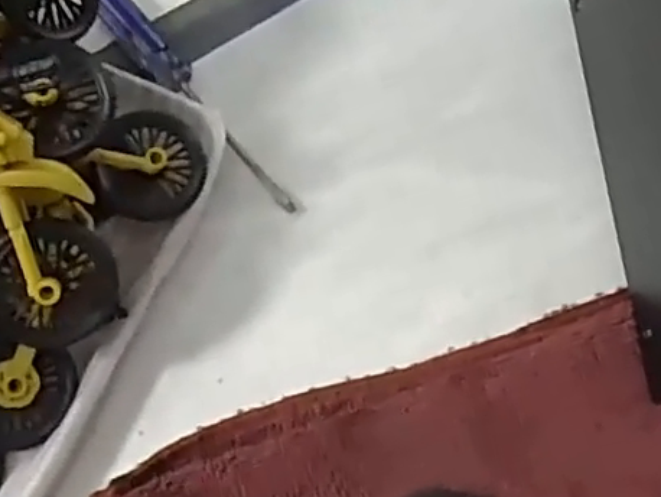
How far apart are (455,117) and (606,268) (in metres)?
0.078

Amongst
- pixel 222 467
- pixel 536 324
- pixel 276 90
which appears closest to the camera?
pixel 222 467

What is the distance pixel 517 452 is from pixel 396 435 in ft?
0.124

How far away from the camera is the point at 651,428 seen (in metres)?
0.274

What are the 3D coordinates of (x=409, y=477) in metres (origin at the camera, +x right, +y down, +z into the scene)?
(0.024, 0.070, 0.269)

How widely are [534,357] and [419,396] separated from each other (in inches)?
1.55

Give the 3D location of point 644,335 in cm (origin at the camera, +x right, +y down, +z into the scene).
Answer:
(10.2, 2.9, 28.9)

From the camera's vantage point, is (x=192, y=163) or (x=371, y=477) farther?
(x=192, y=163)

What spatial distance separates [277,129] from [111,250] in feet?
0.270

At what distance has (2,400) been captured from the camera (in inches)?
10.25

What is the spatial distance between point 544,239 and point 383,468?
0.101 metres

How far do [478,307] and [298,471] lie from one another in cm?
8.6

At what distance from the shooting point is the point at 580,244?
0.307m

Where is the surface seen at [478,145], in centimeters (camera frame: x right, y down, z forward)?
(5.5, -3.8, 32.4)

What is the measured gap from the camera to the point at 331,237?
0.312m

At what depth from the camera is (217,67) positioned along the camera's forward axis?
33.7 cm

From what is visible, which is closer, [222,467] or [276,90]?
[222,467]

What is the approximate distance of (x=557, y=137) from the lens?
324 mm

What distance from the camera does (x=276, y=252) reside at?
31.0cm

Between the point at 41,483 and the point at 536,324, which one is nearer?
the point at 41,483

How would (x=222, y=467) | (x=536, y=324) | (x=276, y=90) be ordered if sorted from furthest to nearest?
(x=276, y=90) → (x=536, y=324) → (x=222, y=467)

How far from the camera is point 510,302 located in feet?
0.990

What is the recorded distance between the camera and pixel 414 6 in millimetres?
350
